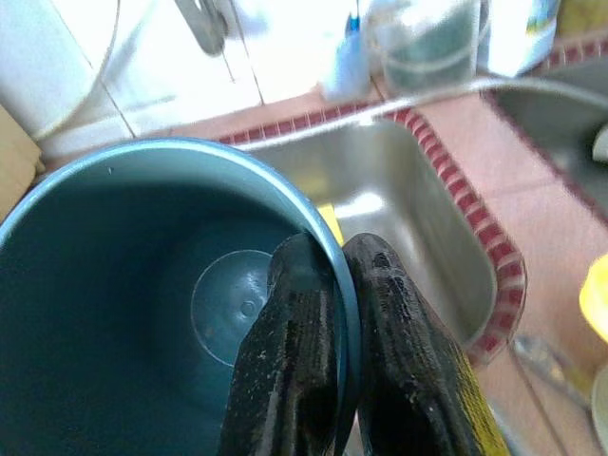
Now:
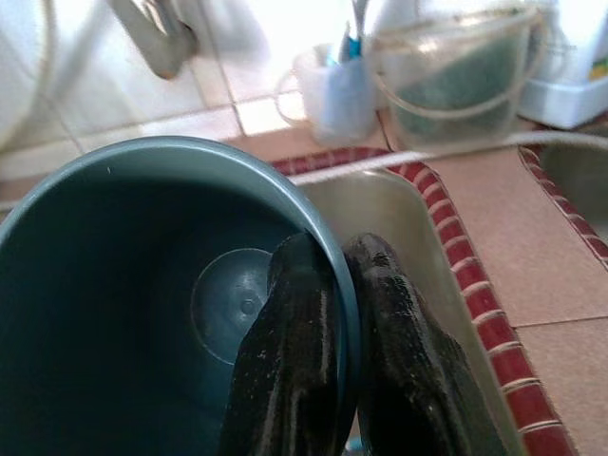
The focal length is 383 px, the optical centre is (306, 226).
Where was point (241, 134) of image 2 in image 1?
[261, 103]
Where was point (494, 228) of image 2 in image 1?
[465, 144]
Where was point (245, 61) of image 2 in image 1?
[264, 39]
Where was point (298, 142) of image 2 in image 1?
[310, 104]
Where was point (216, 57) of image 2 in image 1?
[241, 37]
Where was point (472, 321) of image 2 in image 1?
[454, 199]
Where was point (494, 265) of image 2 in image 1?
[466, 165]
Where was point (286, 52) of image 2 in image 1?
[297, 31]
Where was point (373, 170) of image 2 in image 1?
[372, 117]
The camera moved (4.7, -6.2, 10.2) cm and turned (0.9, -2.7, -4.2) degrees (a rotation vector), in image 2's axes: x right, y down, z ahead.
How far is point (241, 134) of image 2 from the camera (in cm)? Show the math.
Same point in image 1: (261, 103)
Lens distortion: small
With the camera's turn undone = (261, 103) rotated by (-0.9, 2.7, 4.2) degrees = (288, 108)
Shift in x = 288 - 241 = 47 px
Pixels from centre = 288 - 306 = -18 px
Depth = (focal length × move right - pixels from centre × move ahead) / shift = (383 × 4.7 - (-18) × 10.2) / 47 = (1800.1 - (-183.6)) / 47 = 1983.7 / 47 = 42.2 cm
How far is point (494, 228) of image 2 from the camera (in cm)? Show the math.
Same point in image 1: (465, 144)
Lens distortion: small
With the camera's turn undone = (465, 144) rotated by (-0.9, 2.7, 4.2) degrees = (492, 161)
Shift in y = 161 - 228 = -67 px
Pixels from centre = 161 - 226 = -65 px
Depth = (focal length × move down - pixels from centre × move ahead) / shift = (383 × (-6.2) - (-65) × 10.2) / (-67) = (-2374.6 - (-663)) / (-67) = -1711.6 / (-67) = 25.5 cm
